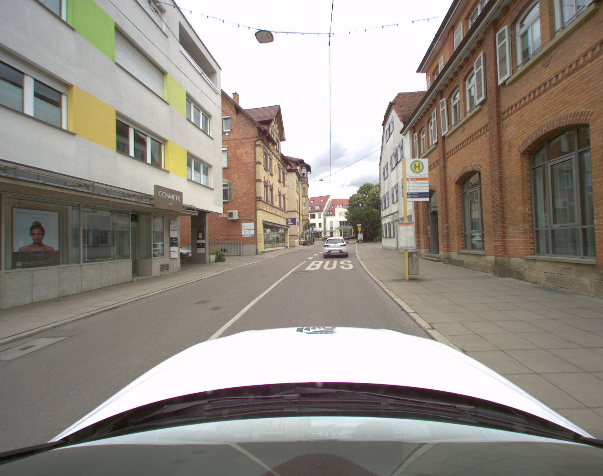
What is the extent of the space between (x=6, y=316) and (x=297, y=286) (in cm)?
642

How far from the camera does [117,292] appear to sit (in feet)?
24.0

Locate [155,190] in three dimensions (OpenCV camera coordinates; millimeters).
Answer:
(-5929, -1906, 10180)

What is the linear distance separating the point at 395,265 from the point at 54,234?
471 inches

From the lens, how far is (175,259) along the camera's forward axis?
37.5 feet

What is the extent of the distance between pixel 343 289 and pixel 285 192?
84.8 feet

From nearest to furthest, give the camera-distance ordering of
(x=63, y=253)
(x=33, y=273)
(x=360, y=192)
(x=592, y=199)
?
(x=592, y=199) < (x=33, y=273) < (x=63, y=253) < (x=360, y=192)

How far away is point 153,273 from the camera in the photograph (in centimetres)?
1009

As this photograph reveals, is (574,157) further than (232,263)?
No

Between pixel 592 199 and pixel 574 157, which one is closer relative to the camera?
pixel 592 199

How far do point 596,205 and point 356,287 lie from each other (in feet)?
17.8

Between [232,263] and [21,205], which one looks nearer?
[21,205]

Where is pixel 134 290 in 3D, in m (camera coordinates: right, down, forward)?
(-5.03, 1.56, 7.61)

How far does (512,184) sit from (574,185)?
5.24ft

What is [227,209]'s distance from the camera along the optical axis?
23038mm

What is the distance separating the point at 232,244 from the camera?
902 inches

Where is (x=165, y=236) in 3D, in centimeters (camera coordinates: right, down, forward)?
(-588, -8, 1087)

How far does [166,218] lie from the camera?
10.9 metres

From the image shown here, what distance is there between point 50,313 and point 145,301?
1.69m

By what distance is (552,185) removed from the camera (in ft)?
20.0

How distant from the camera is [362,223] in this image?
4114cm

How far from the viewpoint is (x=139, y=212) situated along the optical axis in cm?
1026

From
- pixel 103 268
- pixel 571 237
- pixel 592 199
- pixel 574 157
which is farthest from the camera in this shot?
pixel 103 268
